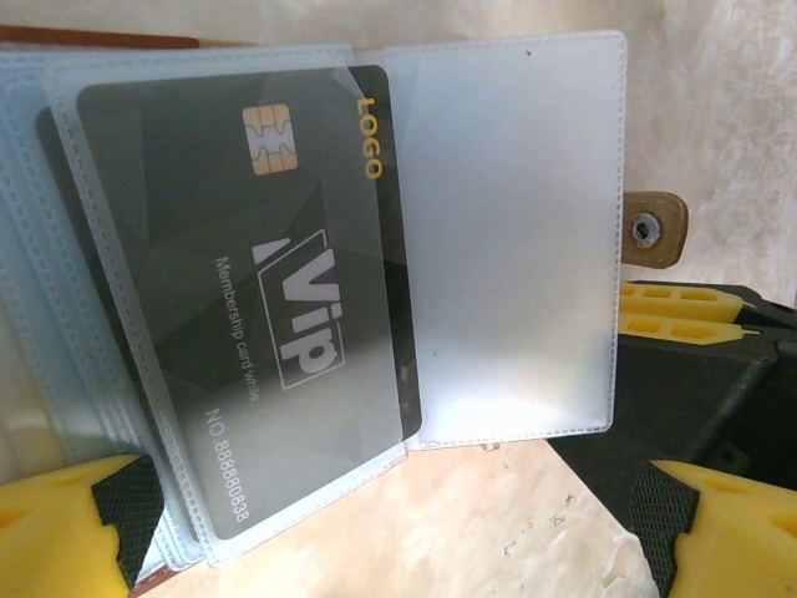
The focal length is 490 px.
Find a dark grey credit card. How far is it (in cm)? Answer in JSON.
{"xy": [249, 324], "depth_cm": 8.8}
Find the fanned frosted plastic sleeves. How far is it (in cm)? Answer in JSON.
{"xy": [523, 249], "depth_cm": 11.3}
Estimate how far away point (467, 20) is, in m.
0.136
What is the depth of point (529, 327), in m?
0.119
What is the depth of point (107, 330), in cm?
8.1
